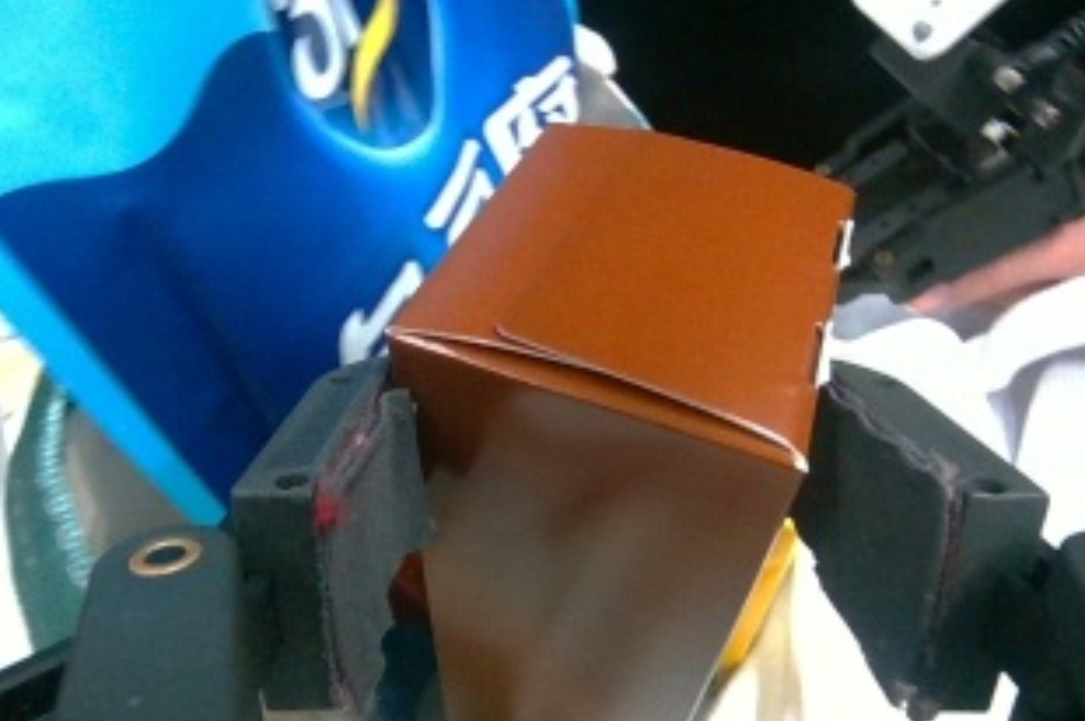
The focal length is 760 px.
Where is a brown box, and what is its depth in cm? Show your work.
Position in the image: (607, 330)
Edges: (420, 436), (789, 503)
Apparent size = sqrt((789 - 420)^2 + (503 - 436)^2) = 375 px
Real size: about 4.5 cm
Depth = focal length * real size / apparent size = 760 * 4.5 / 375 = 9.1 cm
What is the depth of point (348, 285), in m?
0.131
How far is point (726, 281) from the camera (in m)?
0.097
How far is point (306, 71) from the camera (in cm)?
12.3
